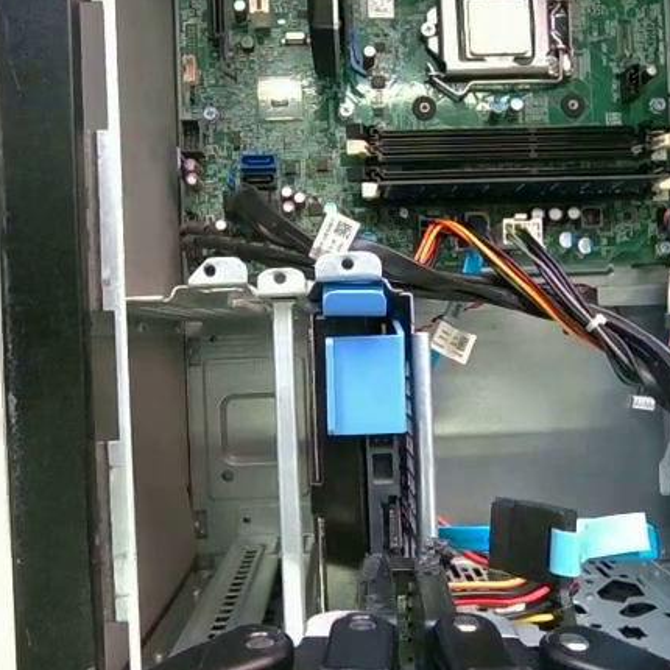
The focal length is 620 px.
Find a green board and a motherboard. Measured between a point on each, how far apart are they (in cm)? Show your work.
Green board: at (619, 5), depth ~ 31.0 cm
Motherboard: at (387, 92), depth ~ 30.4 cm
Difference across the image ~ 12.8 cm
Depth difference = 31.0 - 30.4 = 0.6 cm
Straight-line distance = sqrt(difference across the image**2 + depth difference**2) = sqrt(12.8**2 + 0.6**2) = 12.8 cm
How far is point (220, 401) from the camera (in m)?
0.31
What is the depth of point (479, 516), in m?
0.32
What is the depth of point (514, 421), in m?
0.33
